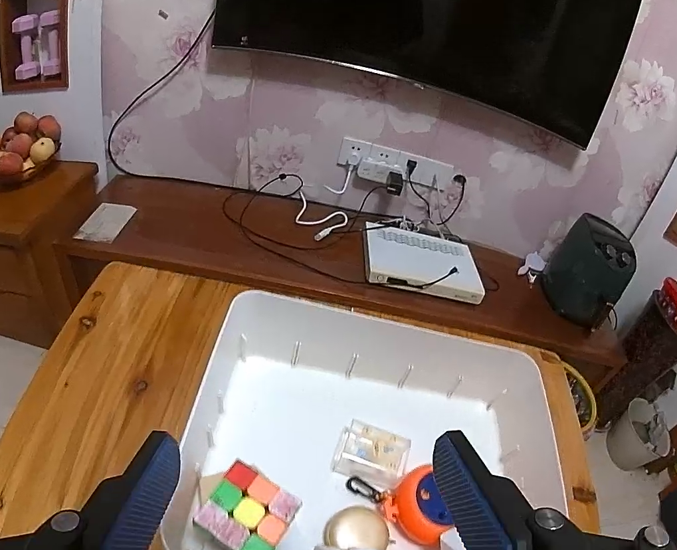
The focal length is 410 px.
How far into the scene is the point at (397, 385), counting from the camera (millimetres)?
420 millimetres.
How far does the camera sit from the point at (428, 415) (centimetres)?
40.2 centimetres.
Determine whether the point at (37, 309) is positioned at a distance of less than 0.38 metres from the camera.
Nope.
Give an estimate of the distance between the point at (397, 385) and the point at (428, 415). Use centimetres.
4.6 centimetres.
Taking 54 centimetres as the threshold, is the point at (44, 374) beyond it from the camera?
Nope.
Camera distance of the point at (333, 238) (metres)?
1.117 metres.
